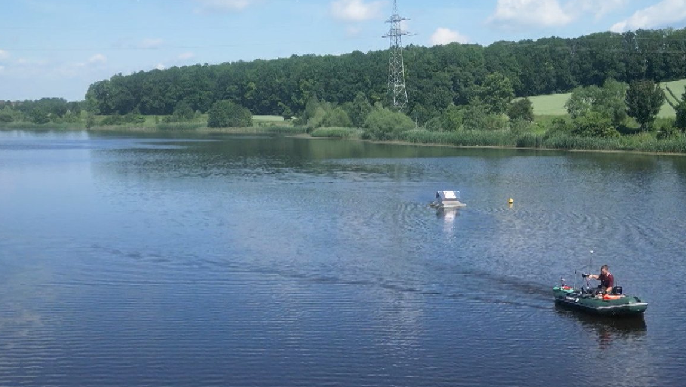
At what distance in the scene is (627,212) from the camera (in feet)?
151

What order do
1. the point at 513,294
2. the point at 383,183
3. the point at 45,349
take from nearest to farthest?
the point at 45,349 → the point at 513,294 → the point at 383,183

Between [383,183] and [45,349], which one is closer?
[45,349]

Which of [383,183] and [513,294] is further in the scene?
[383,183]

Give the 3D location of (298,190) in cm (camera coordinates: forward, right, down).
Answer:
(5950, -288, -19)

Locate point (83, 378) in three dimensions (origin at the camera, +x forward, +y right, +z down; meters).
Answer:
(21.10, -6.01, 4.35)

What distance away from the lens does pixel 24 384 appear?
2083cm

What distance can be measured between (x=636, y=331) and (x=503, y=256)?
10.8 meters

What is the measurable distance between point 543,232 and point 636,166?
38696 mm

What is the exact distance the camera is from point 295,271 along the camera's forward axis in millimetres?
32320

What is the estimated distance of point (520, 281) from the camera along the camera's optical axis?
30051 mm

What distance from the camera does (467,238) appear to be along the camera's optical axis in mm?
38964

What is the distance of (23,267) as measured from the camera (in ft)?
111

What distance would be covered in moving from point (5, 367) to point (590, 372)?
14160 mm

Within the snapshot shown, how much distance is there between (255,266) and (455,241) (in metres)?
9.49

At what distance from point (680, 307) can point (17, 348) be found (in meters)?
19.0

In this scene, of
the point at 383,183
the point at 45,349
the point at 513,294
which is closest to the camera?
the point at 45,349

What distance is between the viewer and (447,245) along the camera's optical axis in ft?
123

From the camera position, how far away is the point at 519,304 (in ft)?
88.7

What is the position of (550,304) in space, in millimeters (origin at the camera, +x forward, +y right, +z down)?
(26918, 6472, 3462)

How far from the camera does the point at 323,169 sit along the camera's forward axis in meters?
76.4

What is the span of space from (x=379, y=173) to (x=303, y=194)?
16.3 meters
